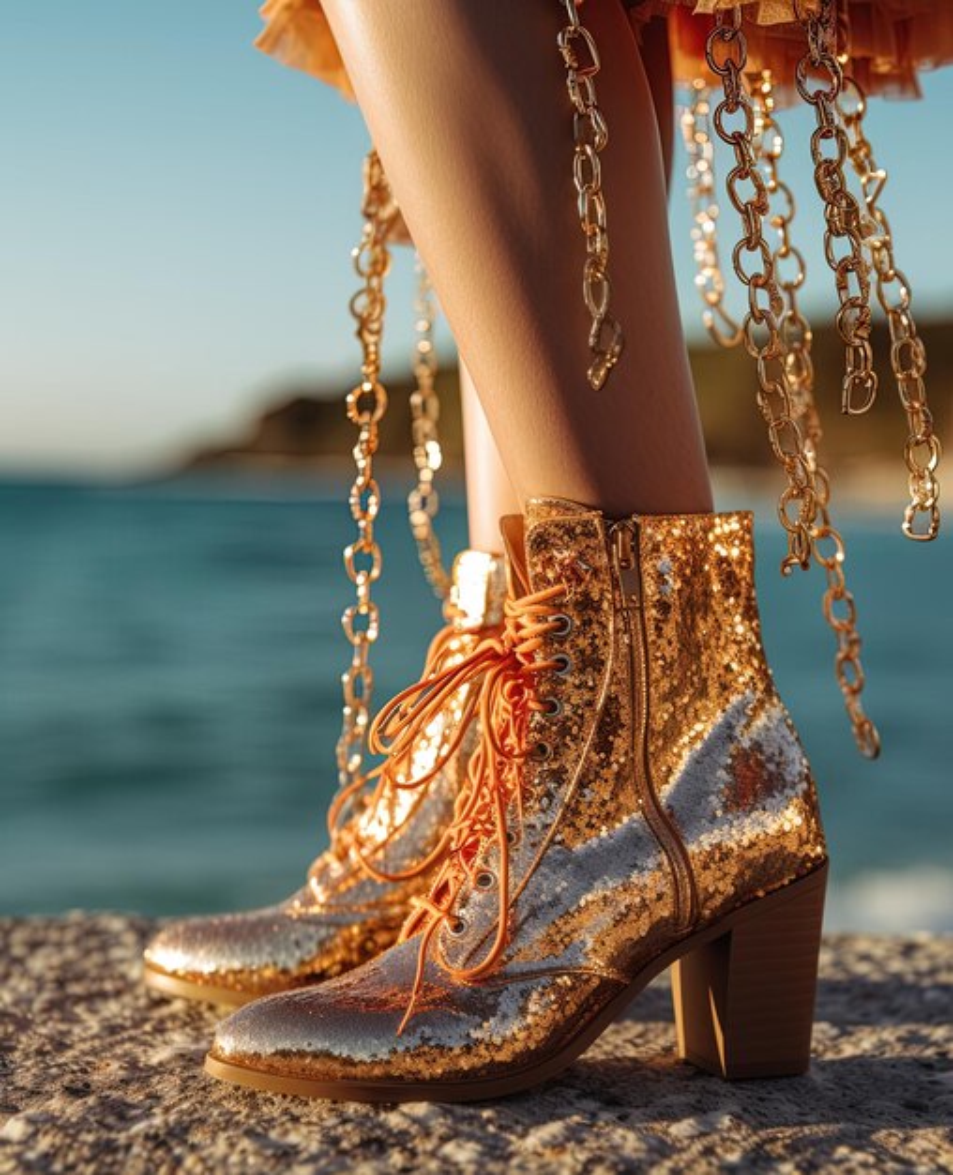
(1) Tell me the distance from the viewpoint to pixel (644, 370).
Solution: 89.6 centimetres from the camera.
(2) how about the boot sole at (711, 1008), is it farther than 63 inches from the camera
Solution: Nope.
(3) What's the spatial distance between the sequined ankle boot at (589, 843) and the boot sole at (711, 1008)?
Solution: Just about 9.8 centimetres.
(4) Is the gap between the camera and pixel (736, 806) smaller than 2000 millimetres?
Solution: Yep.
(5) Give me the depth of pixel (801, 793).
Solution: It's about 92.7 centimetres away.
